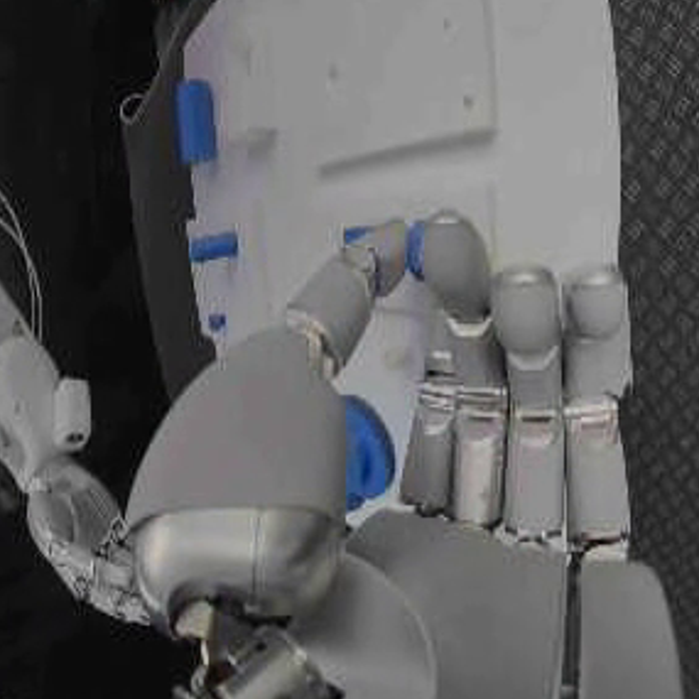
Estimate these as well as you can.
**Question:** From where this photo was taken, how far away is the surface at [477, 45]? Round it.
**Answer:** roughly 4in

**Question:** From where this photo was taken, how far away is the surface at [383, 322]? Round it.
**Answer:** roughly 7in

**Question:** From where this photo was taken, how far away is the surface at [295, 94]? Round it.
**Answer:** roughly 7in

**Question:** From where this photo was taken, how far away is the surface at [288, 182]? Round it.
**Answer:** roughly 8in

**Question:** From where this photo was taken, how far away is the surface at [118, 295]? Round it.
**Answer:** roughly 25in

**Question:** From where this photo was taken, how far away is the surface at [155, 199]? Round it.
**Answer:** roughly 18in

